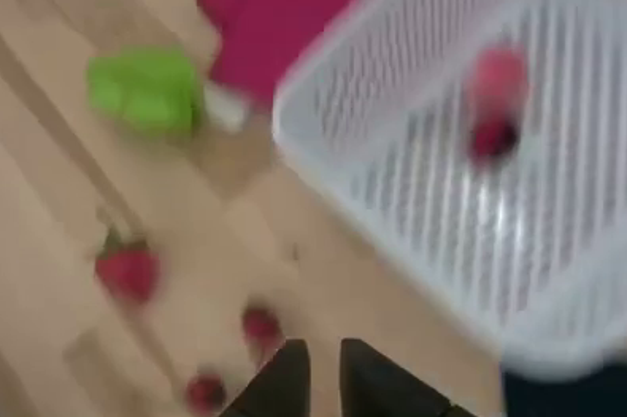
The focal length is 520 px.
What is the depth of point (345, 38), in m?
0.21
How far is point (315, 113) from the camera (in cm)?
22.6
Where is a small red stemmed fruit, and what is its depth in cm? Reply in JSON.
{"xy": [126, 265], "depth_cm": 28.0}
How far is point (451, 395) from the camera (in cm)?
24.7
